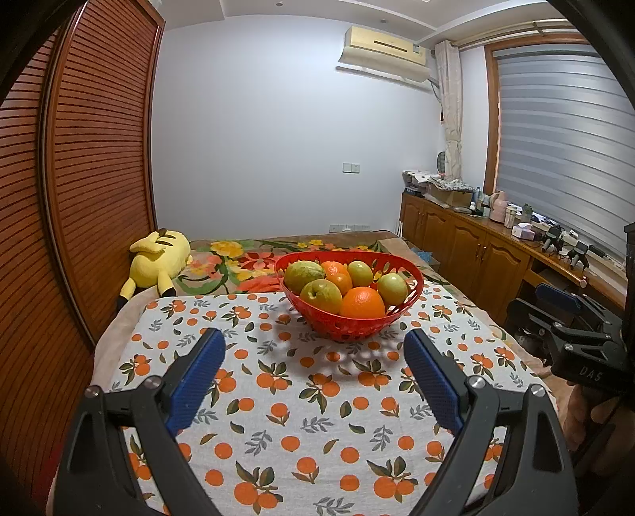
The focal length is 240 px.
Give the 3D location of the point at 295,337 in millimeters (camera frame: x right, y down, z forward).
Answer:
(-33, 122, 389)

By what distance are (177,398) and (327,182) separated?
2.295 metres

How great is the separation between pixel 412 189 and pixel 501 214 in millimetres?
983

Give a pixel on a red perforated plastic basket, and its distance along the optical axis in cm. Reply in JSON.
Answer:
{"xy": [380, 322], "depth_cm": 31.2}

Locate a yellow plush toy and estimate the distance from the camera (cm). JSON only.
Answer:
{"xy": [158, 258], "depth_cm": 85.3}

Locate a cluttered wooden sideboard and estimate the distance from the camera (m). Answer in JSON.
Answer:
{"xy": [495, 246], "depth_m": 1.261}

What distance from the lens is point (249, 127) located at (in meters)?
1.826

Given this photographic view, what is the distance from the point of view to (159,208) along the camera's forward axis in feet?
6.358

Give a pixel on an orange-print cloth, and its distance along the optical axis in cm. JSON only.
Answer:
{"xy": [286, 413], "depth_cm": 25.8}

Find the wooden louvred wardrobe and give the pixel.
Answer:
(79, 178)

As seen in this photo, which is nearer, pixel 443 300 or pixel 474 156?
pixel 443 300

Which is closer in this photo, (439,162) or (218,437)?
(218,437)

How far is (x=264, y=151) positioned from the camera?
6.408 feet

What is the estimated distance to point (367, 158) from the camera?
7.116 ft

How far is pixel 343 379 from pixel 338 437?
0.094m

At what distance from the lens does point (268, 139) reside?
1.912 m

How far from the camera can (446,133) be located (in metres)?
1.833

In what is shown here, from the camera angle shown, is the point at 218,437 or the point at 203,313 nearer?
the point at 218,437

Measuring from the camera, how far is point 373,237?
1.671m

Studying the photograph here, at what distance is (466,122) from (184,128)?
2.608m

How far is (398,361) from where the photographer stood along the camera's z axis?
1.130 ft

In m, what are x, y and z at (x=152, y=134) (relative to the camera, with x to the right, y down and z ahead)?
(-1.477, -1.169, 1.611)
